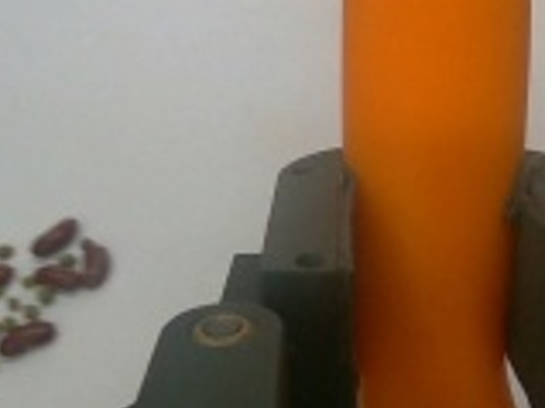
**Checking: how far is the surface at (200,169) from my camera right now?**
27 cm.

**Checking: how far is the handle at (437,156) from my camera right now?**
9 cm.

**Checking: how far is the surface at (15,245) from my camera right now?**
26 cm.

